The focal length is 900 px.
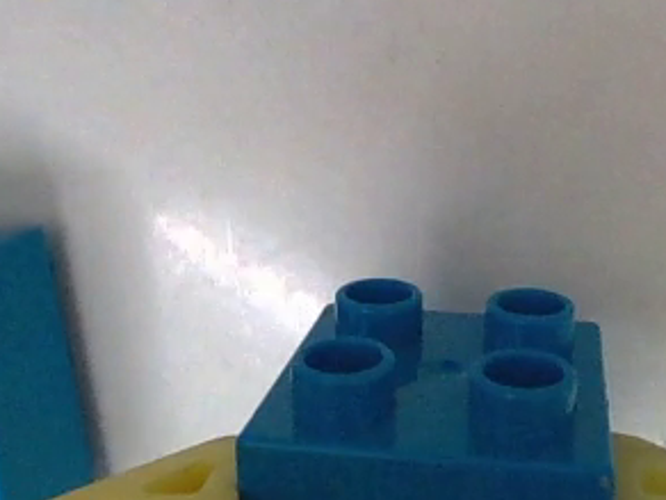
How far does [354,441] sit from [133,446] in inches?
3.04

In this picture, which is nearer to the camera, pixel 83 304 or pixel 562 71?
pixel 562 71

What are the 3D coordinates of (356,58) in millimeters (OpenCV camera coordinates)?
(3, -25, 115)

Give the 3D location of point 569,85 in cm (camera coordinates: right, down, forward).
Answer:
(2.9, -2.0, 10.8)

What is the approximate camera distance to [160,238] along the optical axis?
0.132 m

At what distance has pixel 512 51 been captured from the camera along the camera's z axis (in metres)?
0.108

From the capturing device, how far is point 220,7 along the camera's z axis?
0.119 metres

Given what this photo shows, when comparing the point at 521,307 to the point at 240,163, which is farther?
the point at 240,163

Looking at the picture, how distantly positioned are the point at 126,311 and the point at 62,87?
0.034 m

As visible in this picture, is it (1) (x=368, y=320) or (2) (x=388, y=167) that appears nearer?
(1) (x=368, y=320)

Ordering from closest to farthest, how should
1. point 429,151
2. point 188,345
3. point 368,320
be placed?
point 368,320
point 429,151
point 188,345

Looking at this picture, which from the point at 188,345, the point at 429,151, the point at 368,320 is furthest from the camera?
the point at 188,345

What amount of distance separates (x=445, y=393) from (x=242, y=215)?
0.171 feet

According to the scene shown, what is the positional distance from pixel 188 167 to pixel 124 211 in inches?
0.50

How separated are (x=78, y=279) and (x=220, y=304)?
0.023 m

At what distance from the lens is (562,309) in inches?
3.74

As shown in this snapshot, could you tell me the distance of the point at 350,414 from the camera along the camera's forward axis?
0.076 metres

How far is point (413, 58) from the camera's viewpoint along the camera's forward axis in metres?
0.113

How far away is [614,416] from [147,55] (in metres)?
0.080

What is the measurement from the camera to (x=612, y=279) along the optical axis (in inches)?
4.45

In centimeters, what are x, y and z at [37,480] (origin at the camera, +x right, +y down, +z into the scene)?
(-4.1, 3.1, 13.1)

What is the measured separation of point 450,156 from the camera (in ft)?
0.377

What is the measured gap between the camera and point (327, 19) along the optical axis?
11.5 centimetres
